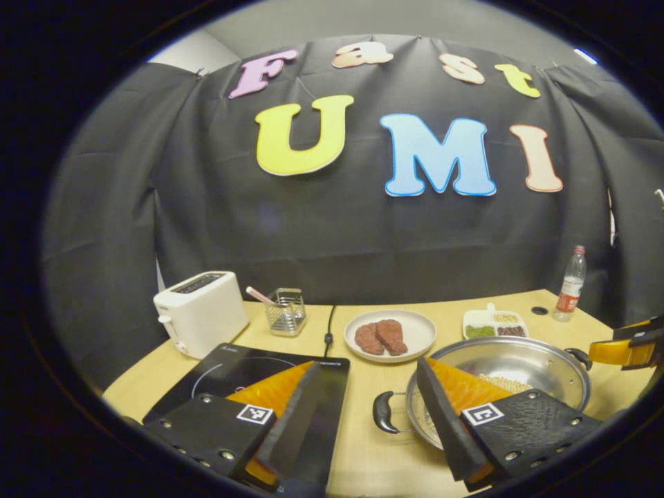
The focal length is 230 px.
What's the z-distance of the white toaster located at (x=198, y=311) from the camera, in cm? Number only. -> 40.9
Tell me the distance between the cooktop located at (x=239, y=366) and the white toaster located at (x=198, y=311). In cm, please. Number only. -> 17.5
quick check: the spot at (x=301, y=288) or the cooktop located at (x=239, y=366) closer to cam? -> cooktop located at (x=239, y=366)
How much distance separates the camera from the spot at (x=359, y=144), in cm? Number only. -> 62.6
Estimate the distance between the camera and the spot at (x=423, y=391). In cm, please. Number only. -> 10.6
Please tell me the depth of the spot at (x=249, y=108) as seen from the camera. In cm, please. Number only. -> 67.2
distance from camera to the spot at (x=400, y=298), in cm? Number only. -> 68.6
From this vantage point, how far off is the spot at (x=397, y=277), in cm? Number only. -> 67.7
